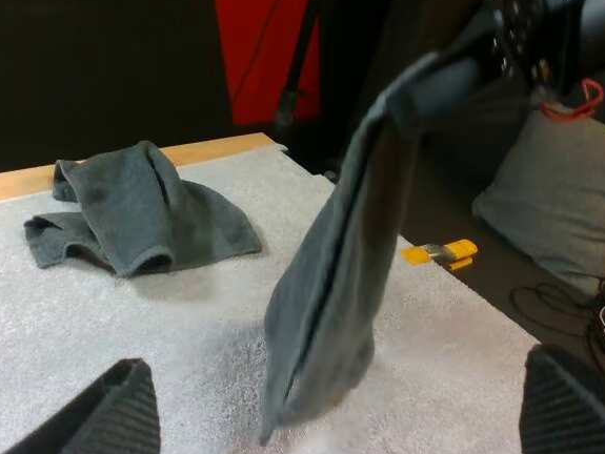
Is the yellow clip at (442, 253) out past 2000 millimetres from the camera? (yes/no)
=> No
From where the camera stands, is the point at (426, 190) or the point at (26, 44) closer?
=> point at (26, 44)
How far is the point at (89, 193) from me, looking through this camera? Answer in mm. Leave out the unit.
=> 681
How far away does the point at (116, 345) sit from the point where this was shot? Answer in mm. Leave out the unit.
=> 565
